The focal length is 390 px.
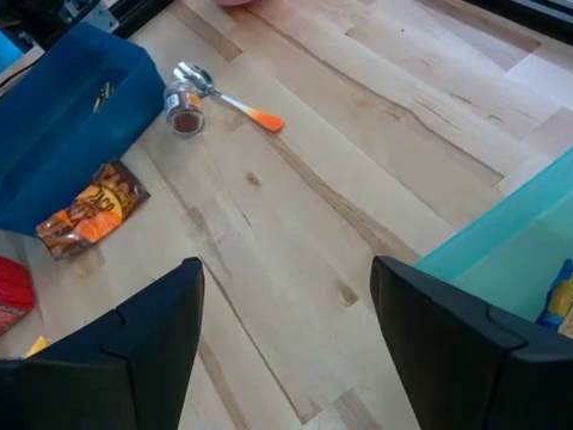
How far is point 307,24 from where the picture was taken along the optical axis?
1.493 ft

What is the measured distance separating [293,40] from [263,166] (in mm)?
172

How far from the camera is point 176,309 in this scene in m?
0.078

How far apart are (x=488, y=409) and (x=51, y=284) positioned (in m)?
0.440

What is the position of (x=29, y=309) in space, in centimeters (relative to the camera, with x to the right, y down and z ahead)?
(-27.0, 10.0, 38.8)

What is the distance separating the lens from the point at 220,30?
0.503 m

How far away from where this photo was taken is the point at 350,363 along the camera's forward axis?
280 mm

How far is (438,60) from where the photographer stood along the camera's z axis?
37.4cm

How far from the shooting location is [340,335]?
291 mm

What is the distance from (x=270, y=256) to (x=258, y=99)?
0.185 meters

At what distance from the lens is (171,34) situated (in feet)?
1.765

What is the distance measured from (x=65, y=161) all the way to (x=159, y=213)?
118 millimetres

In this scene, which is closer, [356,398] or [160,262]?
[356,398]

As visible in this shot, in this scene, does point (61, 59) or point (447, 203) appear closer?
point (447, 203)

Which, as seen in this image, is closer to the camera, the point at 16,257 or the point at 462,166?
the point at 462,166

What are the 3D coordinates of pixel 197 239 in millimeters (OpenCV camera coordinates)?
(-86, 23, 368)

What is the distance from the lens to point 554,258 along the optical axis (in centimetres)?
27.0

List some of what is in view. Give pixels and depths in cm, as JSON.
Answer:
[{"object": "tray", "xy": [525, 227], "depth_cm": 28.5}]
